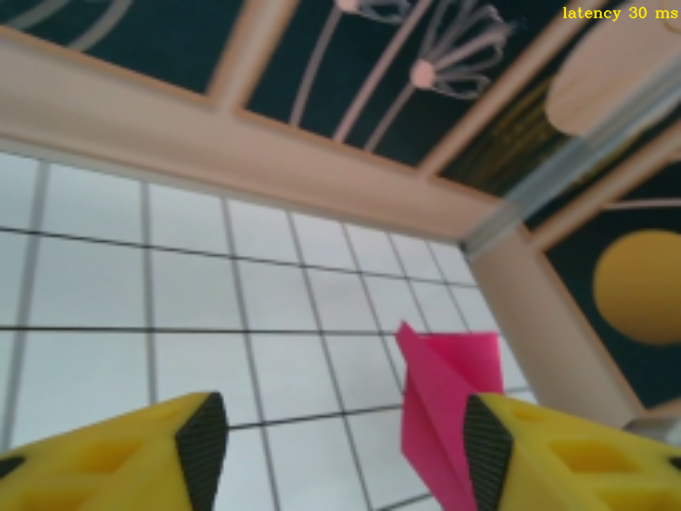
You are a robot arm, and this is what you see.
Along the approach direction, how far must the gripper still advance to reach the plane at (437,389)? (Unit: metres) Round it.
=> I'd say 0.15 m.
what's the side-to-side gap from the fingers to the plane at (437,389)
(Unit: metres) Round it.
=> Best guess: 0.07 m right.
